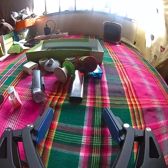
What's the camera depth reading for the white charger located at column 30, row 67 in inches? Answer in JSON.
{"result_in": 7}

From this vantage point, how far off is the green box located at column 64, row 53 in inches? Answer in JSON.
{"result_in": 8}

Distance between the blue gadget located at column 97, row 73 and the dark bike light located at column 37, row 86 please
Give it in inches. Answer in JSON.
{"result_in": 5}

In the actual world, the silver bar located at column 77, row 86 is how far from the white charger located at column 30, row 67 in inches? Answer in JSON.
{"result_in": 5}

